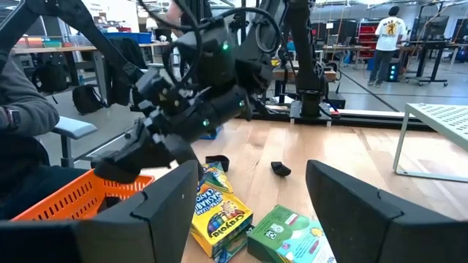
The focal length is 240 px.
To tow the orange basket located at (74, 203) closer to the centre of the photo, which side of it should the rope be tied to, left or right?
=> right
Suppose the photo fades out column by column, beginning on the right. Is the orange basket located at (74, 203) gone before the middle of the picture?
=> no
